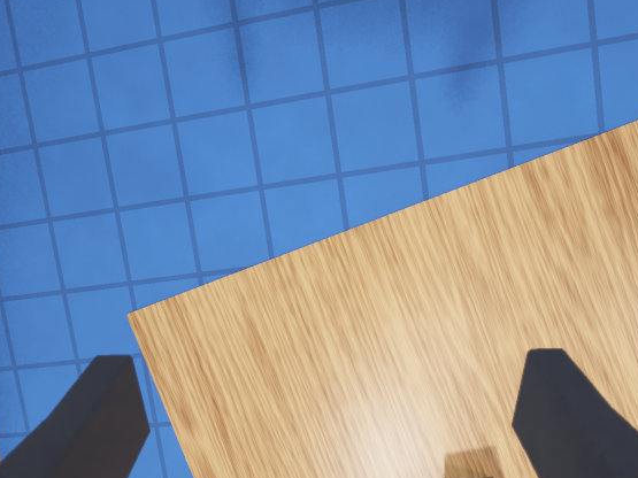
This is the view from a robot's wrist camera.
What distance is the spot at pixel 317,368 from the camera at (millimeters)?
236 mm
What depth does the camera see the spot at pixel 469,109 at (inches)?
8.3 in
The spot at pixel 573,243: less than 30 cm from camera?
yes
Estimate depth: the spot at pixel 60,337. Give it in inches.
10.3 in
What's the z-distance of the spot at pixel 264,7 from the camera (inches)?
8.8 in
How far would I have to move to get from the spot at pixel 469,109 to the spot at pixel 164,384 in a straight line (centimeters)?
23.3 cm
